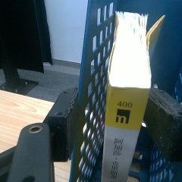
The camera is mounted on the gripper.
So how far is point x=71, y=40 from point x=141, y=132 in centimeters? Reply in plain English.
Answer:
The distance from point x=71, y=40 to point x=141, y=132 is 166 centimetres.
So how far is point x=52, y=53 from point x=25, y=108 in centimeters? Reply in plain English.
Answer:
The distance separating point x=52, y=53 and point x=25, y=108 is roughly 170 centimetres.
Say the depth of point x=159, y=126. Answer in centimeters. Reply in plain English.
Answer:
Point x=159, y=126 lies at roughly 8 centimetres from the camera.
